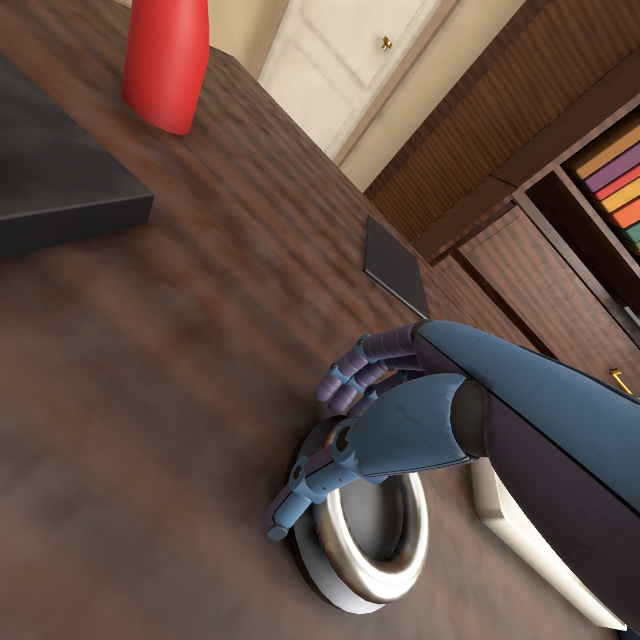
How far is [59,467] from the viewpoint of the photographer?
0.374ft

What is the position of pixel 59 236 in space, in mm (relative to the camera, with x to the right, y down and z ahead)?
(-161, -52, 156)

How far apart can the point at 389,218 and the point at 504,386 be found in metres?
2.433

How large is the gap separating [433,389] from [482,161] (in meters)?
2.391

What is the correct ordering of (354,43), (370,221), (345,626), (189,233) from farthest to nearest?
(354,43)
(370,221)
(189,233)
(345,626)

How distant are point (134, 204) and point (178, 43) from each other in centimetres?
18.7

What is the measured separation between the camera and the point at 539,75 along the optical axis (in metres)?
1.533

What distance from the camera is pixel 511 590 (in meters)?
0.243

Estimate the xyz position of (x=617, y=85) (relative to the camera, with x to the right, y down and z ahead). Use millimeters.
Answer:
(1378, -1086, 1171)

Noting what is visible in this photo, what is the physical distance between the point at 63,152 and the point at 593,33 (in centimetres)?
254.0

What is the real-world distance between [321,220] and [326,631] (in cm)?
44.3

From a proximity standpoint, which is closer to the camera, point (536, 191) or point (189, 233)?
point (189, 233)

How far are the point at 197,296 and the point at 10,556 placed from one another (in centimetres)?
15.4

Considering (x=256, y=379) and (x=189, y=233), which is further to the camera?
(x=189, y=233)

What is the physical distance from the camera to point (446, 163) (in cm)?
190.8

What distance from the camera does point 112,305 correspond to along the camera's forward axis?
0.531ft

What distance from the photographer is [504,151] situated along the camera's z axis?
1.761m

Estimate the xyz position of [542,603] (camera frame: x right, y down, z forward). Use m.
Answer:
(0.228, 0.291, 0.259)

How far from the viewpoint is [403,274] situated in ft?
1.662

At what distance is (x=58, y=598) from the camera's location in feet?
0.318

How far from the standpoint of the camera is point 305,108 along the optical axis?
201.6 centimetres

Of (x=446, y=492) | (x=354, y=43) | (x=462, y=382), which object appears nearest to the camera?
(x=462, y=382)

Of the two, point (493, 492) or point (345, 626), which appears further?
point (493, 492)
